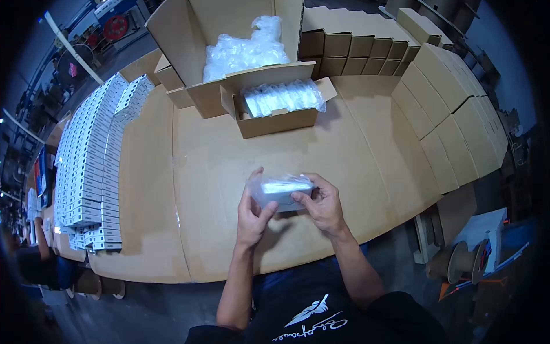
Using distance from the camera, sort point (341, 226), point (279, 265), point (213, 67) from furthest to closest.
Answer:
point (213, 67) → point (279, 265) → point (341, 226)

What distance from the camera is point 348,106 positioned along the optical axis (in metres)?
0.546

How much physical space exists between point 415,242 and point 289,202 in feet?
4.641

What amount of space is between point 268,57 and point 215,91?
0.235 meters

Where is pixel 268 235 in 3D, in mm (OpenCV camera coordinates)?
(-16, 157, 424)

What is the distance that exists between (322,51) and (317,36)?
0.206ft

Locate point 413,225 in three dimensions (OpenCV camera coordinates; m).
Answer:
(1.085, 0.413, 1.039)

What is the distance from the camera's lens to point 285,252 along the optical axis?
15.98 inches

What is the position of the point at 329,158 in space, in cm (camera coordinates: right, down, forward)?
(15.3, -3.9, 48.3)

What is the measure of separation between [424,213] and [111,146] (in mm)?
1921

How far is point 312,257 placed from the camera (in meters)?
0.403

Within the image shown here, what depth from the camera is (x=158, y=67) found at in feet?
1.236

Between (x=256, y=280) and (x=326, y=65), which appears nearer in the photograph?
(x=256, y=280)

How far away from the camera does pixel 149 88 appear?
0.572 metres

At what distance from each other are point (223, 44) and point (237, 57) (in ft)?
0.397

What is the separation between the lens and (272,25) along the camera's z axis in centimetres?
45.4

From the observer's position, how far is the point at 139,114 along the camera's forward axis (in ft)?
1.817

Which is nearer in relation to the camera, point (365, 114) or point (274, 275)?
point (274, 275)

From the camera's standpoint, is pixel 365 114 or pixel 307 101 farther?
pixel 365 114

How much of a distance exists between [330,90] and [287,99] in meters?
0.118

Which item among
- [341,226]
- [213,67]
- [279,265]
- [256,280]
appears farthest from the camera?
[213,67]

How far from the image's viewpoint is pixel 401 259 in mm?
1068

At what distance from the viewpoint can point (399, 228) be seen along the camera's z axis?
1.057 m
